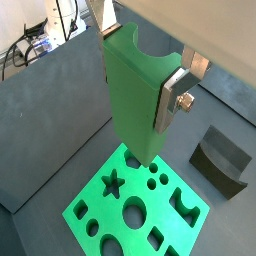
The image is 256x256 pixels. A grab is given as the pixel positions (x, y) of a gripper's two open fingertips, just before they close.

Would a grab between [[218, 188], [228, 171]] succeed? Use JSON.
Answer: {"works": true}

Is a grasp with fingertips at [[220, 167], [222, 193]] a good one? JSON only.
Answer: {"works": true}

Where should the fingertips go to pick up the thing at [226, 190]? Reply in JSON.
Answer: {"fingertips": [[214, 187], [225, 170]]}

